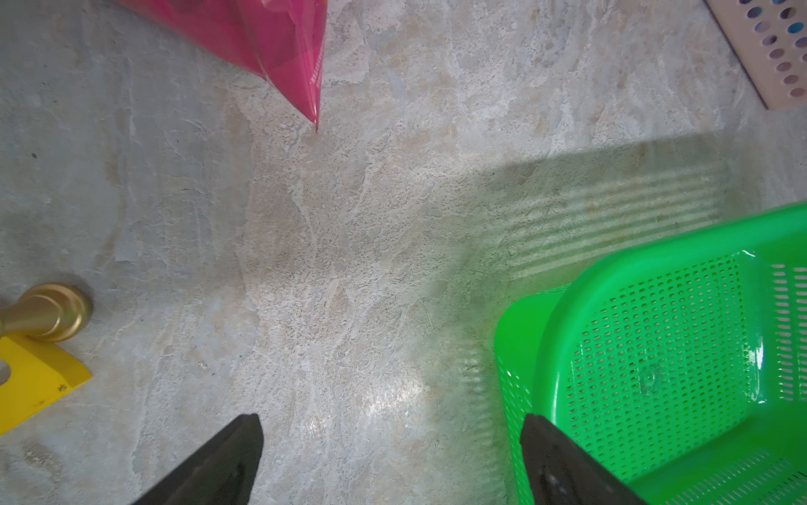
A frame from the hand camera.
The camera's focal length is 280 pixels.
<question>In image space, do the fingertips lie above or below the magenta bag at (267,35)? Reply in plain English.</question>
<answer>The fingertips appear below the magenta bag at (267,35) in the photo.</answer>
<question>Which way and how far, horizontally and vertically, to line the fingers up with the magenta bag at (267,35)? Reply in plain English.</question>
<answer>5.0 cm to the left and 11.2 cm up in the gripper frame.</answer>
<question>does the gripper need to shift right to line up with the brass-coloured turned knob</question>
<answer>Nope</answer>
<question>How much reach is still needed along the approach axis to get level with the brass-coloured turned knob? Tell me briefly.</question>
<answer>5.9 cm forward.</answer>
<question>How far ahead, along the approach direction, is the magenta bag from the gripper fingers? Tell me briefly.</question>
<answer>7.6 cm more.</answer>
